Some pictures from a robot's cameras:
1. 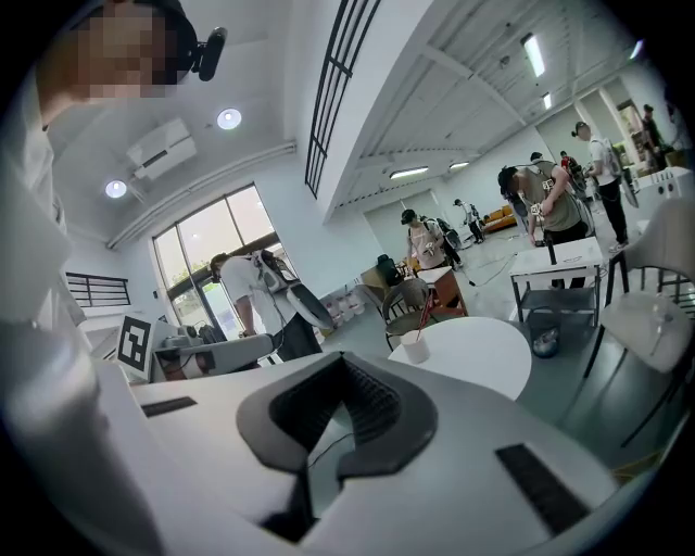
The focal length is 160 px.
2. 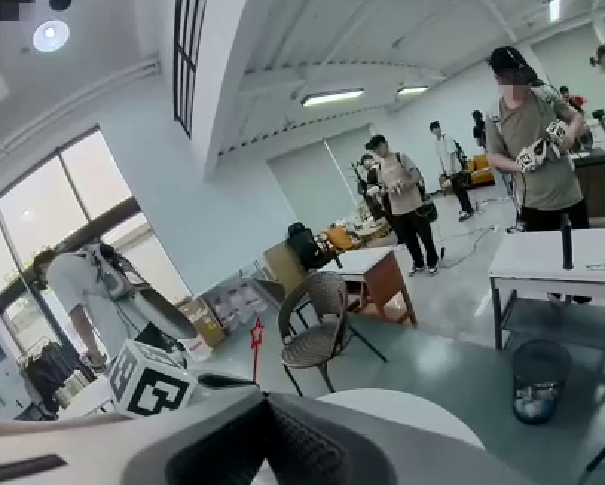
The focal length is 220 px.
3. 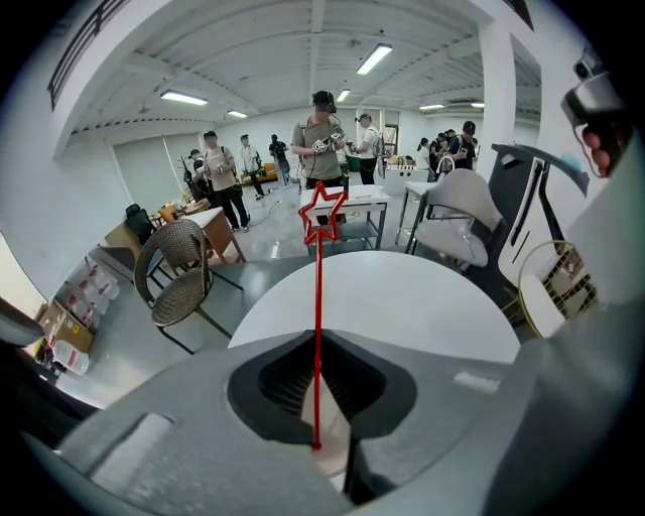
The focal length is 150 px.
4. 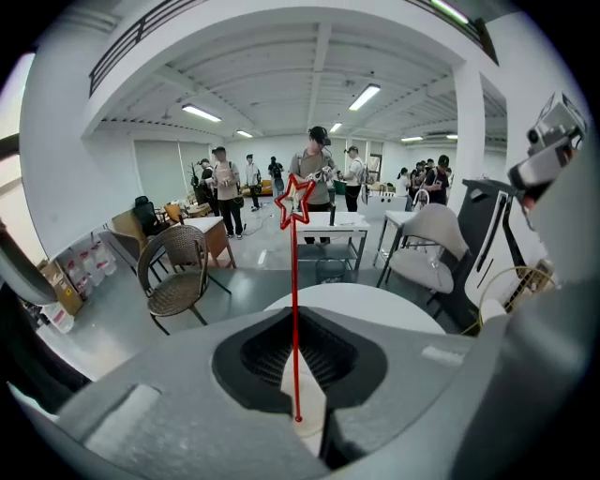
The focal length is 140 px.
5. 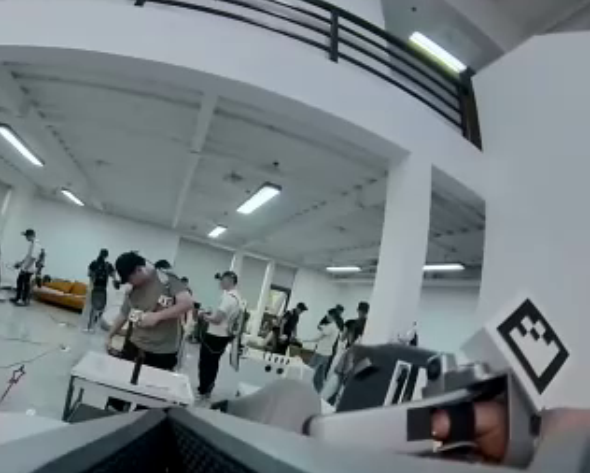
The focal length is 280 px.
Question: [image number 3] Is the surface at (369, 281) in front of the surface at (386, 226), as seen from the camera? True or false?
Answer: true

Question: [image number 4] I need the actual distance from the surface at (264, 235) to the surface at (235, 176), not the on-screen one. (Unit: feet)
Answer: 4.1 feet

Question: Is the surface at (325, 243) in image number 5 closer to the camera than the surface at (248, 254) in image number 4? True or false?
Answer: false

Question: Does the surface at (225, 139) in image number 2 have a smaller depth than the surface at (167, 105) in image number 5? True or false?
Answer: false

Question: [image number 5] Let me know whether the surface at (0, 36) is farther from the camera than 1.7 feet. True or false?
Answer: true

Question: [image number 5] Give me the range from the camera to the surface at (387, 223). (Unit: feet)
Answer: 7.6 feet

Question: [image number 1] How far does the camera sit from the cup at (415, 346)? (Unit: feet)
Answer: 1.7 feet

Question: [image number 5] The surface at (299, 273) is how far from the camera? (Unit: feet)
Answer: 18.5 feet

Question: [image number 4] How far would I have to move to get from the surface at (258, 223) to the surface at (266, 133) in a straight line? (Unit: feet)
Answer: 14.2 feet

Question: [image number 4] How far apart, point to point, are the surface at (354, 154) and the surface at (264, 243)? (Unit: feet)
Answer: 8.7 feet

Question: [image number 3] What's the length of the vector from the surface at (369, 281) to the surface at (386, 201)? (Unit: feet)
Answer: 3.4 feet

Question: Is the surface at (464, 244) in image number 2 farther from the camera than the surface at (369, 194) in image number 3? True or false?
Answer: true

